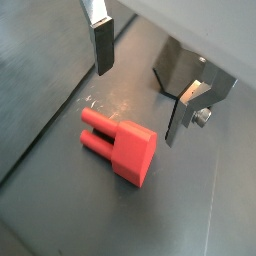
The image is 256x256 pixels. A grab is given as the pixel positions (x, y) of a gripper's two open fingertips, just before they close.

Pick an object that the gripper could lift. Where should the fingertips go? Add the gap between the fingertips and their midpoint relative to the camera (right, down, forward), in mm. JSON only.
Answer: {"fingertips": [[105, 147], [163, 153]], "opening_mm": 76, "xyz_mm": [12, 21, 206]}

